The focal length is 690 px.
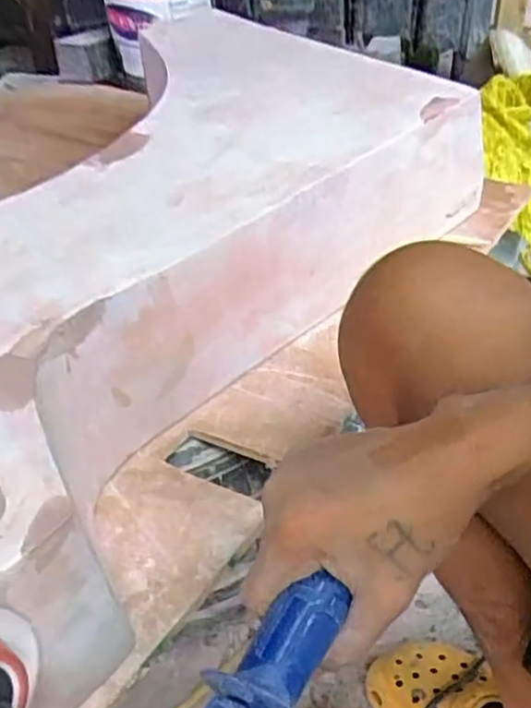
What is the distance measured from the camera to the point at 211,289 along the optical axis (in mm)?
560

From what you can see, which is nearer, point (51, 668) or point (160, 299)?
point (51, 668)

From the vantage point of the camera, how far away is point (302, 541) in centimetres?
28.3

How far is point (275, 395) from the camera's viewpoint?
24.22 inches

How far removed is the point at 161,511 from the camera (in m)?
0.515

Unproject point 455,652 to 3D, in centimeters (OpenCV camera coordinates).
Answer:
(19.3, 30.5, 64.3)

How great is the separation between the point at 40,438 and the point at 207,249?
0.693 ft

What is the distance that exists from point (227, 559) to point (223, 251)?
0.754 feet

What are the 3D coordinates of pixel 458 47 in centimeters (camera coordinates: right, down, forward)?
(37.4, -55.0, 141.0)

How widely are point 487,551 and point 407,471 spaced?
156 mm

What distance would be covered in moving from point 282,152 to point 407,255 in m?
0.257

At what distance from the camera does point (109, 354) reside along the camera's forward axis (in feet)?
1.701

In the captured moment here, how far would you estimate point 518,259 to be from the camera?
4.096 feet

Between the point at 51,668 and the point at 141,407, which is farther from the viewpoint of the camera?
the point at 141,407

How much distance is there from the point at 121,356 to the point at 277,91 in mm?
359

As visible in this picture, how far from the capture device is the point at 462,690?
1.889ft

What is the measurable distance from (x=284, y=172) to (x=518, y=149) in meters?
0.658

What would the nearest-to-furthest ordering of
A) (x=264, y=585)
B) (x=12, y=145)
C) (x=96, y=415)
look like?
(x=264, y=585) < (x=96, y=415) < (x=12, y=145)

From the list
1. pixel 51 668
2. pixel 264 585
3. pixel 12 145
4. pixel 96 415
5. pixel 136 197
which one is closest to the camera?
pixel 264 585

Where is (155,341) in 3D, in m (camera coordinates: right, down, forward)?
(-0.076, -0.002, 0.549)

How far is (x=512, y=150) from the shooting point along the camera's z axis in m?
1.127

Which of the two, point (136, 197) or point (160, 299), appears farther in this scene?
point (136, 197)

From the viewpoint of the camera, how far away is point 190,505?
0.516 meters
